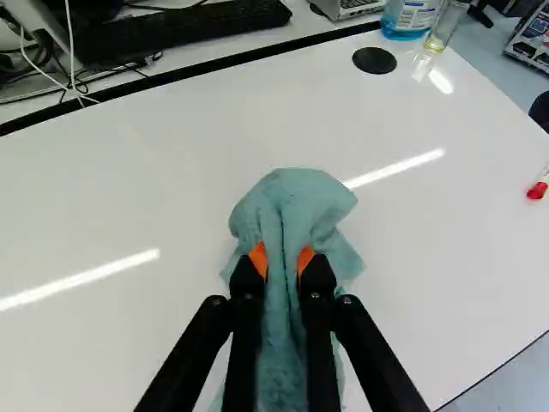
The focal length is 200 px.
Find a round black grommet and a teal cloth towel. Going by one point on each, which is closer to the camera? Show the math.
Round black grommet: at (374, 60), depth ≈ 41.9 cm
Teal cloth towel: at (292, 210), depth ≈ 14.1 cm
Comparison: 14.1 < 41.9
Answer: teal cloth towel
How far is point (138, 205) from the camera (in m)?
0.29
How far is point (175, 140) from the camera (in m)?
0.34
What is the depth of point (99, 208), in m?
0.29
